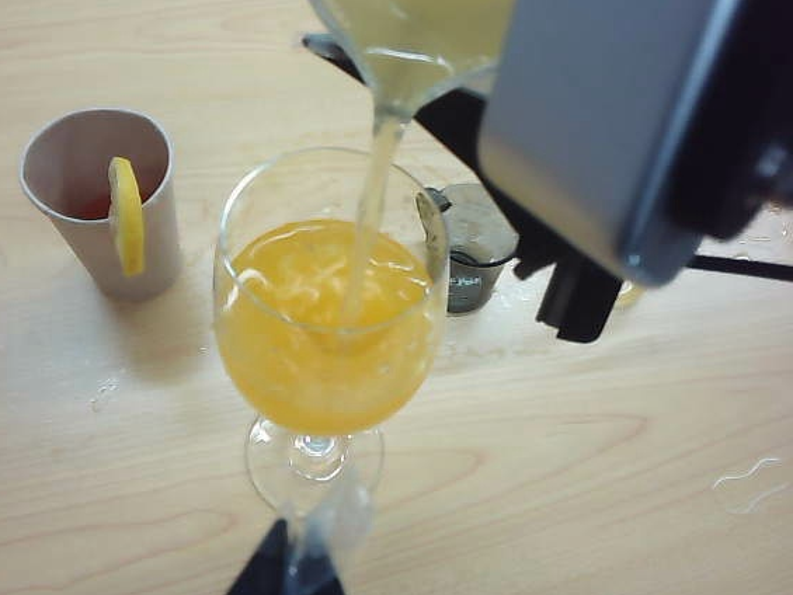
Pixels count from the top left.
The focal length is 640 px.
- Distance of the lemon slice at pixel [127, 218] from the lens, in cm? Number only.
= 27
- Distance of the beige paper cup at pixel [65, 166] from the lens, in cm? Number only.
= 34
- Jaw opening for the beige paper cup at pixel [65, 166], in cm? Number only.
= 7
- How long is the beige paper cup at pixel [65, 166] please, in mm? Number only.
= 102
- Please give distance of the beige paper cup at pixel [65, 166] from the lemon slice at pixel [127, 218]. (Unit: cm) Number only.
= 10
